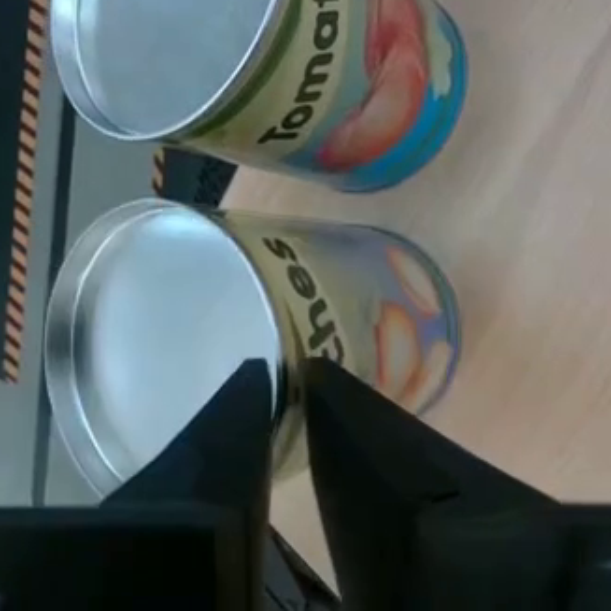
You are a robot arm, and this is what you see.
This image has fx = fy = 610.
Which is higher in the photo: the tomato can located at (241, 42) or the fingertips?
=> the tomato can located at (241, 42)
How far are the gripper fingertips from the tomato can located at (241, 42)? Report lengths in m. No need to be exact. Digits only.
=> 0.06
